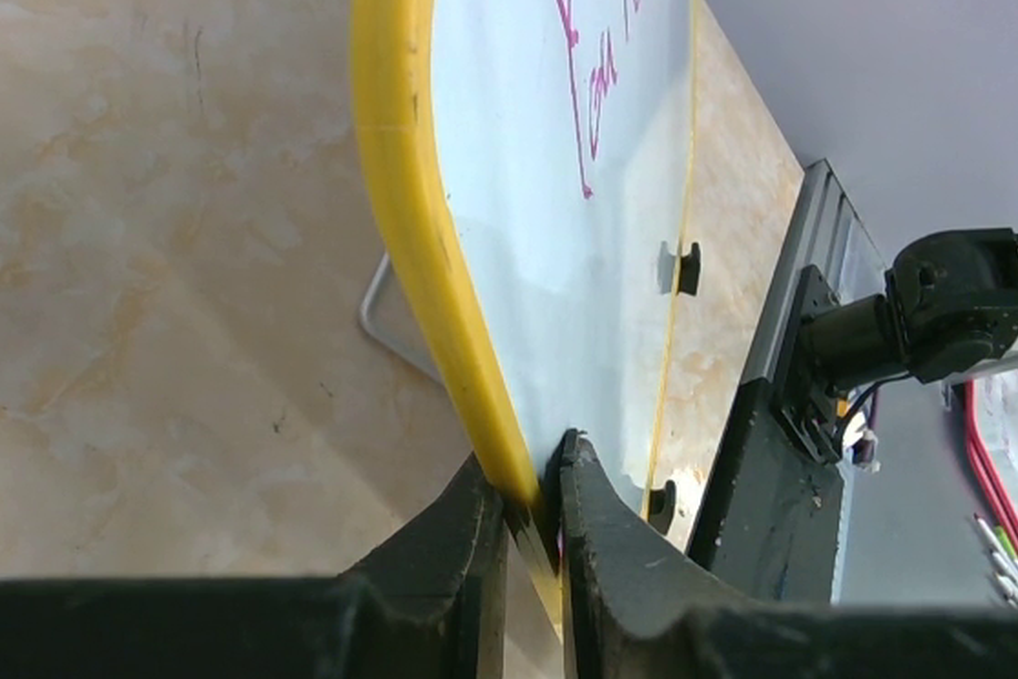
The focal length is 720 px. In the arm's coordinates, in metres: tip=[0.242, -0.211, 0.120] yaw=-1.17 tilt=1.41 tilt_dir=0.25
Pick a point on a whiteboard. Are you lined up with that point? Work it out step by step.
Whiteboard: at (560, 68)
Spot straight below the gripper: (298, 545)
Gap right in the picture ≈ -0.037 m (measured parallel to the ground, though from here the point appears right of the landing spot)
Gap up in the picture ≈ 0.045 m
Picture right, in the arm's axes = (cos(yaw), sin(yaw)) = (cos(-1.17), sin(-1.17)) = (0.390, -0.921)
Picture up, in the arm's axes = (-sin(yaw), cos(yaw)) = (0.921, 0.390)
Move = gap right × picture right + gap up × picture up = -0.037 × (0.390, -0.921) + 0.045 × (0.921, 0.390) = (0.027, 0.052) m
Goal = tip + move = (0.242, -0.211) + (0.027, 0.052) = (0.269, -0.159) m
Length of the move = √(0.027² + 0.052²) = 0.059 m
Lined up (within 0.02 m)? 0.059 ≥ 0.02, so no
